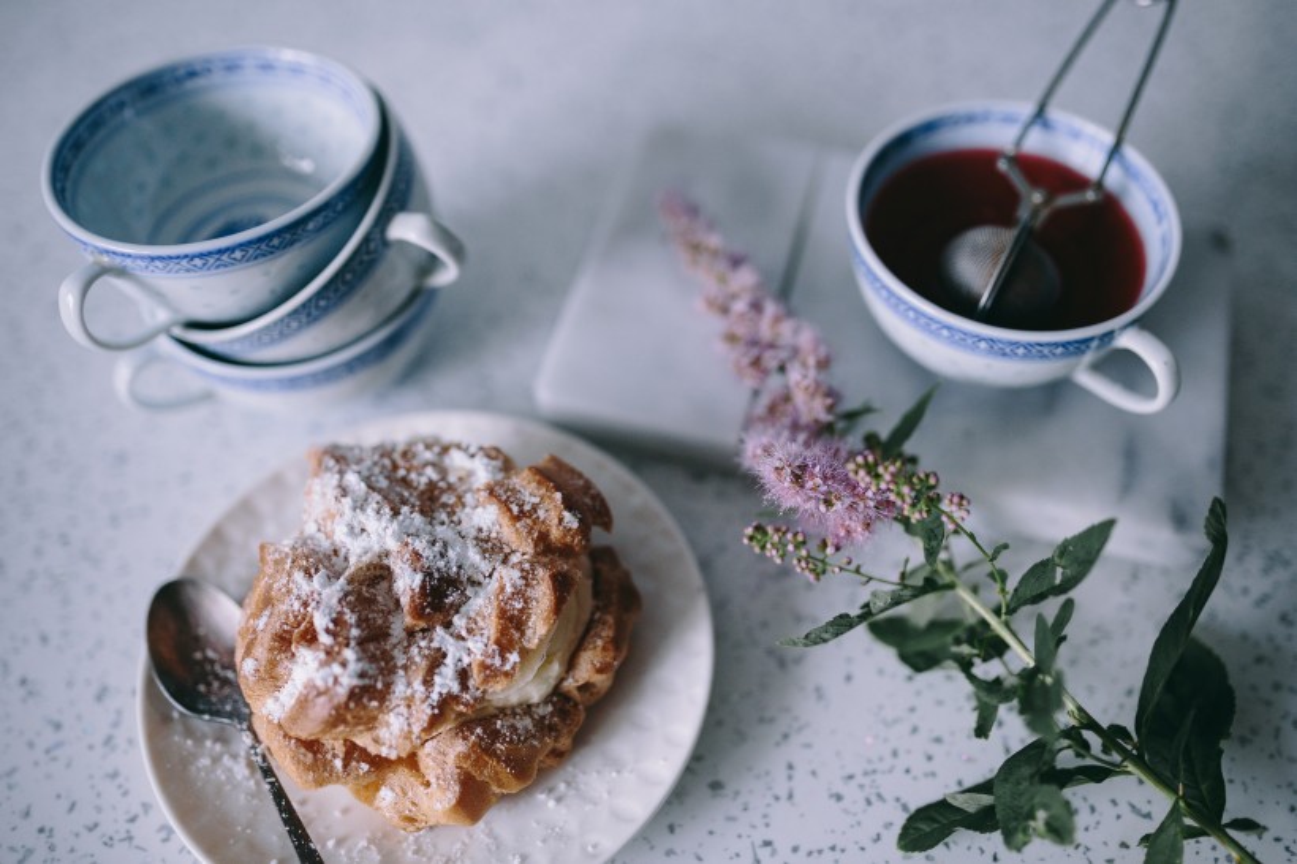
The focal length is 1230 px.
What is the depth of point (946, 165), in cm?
36.7
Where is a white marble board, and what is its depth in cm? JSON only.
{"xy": [967, 428], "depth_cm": 35.7}
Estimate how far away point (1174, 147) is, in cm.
43.5
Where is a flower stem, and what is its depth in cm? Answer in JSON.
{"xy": [1101, 731], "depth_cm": 28.3}
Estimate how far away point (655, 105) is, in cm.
46.9
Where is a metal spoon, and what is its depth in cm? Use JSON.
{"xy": [211, 678], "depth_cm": 32.5}
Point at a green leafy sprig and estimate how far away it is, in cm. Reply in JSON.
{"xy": [990, 630], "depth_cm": 31.5}
